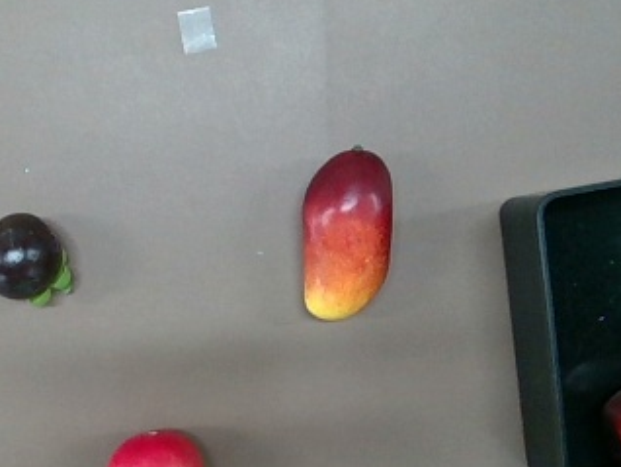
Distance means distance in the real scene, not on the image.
[request] Compute the norm of the vector from the spot at (557, 122) to the spot at (129, 307).
[reply] Around 34.6 cm
[request] Tell me the distance from the viewpoint to the spot at (270, 362).
[reply] Around 58.3 cm
[request] Find the depth of the spot at (557, 122).
[reply] Around 59.0 cm
[request] Checking: how far is the spot at (604, 55) from my camera right now?
[reply] Around 59.0 cm
[request] need distance the spot at (270, 362) to the spot at (63, 94)
[reply] Around 25.5 cm
[request] What distance separates the spot at (112, 280) from the camera?
[reply] Around 56.6 cm
[request] What distance separates the spot at (129, 307) from the camera?
[reply] Around 56.9 cm
